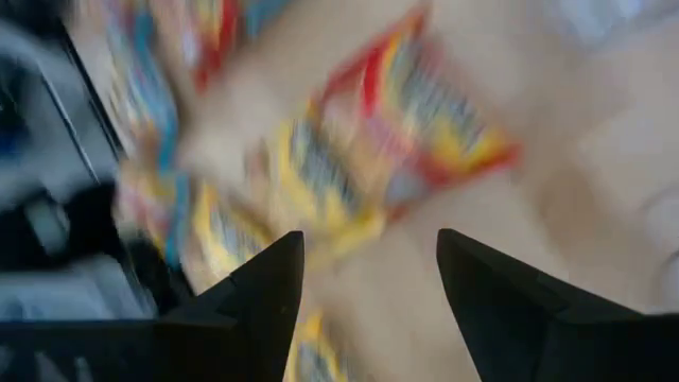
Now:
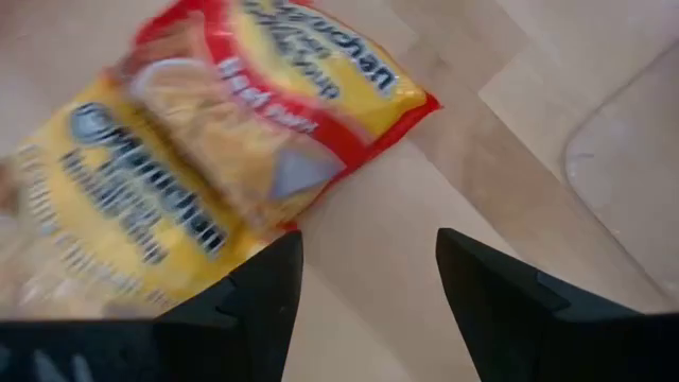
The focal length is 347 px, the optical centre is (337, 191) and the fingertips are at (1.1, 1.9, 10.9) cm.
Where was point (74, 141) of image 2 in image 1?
[292, 153]
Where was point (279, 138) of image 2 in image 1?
[394, 164]
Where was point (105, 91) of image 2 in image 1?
[311, 112]
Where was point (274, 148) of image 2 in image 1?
[390, 169]
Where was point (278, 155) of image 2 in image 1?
[392, 174]
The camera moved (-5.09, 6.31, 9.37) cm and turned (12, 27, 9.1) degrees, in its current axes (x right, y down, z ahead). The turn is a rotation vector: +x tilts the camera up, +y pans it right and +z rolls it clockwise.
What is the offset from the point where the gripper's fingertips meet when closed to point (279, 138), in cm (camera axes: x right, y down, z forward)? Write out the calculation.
In image 1: (394, 164)
Lens distortion: small
With the camera's turn undone = (394, 164) rotated by (-12, -27, -9.1) degrees = (227, 243)
Parallax in y = 243 - 138 = 105 px
Pixels from centre = 243 - 191 = 52 px
Depth = (focal length * move down - pixels from centre * move ahead) / parallax = (347 * 6.31 - 52 * 9.37) / 105 = (2189.57 - 487.24) / 105 = 1702.33 / 105 = 16.2 cm
Right of the camera = (x - centre x) * depth / focal length = (279 - 337) * 16.2 / 347 = -2.7 cm
Down from the camera = (y - centre y) * depth / focal length = (138 - 191) * 16.2 / 347 = -2.5 cm
From the fingertips = (right, down, depth) - fingertips = (-2.7, -2.5, 16.2) - (1.1, 1.9, 10.9) = (-3.8, -4.4, 5.3) cm
If I closed now, would that point be between the fingertips? no
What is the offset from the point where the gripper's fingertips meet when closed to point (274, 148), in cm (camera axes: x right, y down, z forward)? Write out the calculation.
In image 1: (390, 169)
Lens distortion: small
With the camera's turn undone = (390, 169) rotated by (-12, -27, -9.1) degrees = (224, 249)
Parallax in y = 249 - 148 = 101 px
Pixels from centre = 249 - 191 = 58 px
Depth = (focal length * move down - pixels from centre * move ahead) / parallax = (347 * 6.31 - 58 * 9.37) / 101 = (2189.57 - 543.46) / 101 = 1646.11 / 101 = 16.3 cm
Right of the camera = (x - centre x) * depth / focal length = (274 - 337) * 16.3 / 347 = -3.0 cm
Down from the camera = (y - centre y) * depth / focal length = (148 - 191) * 16.3 / 347 = -2.0 cm
From the fingertips = (right, down, depth) - fingertips = (-3.0, -2.0, 16.3) - (1.1, 1.9, 10.9) = (-4.1, -3.9, 5.4) cm
If I closed now, would that point be between the fingertips? no
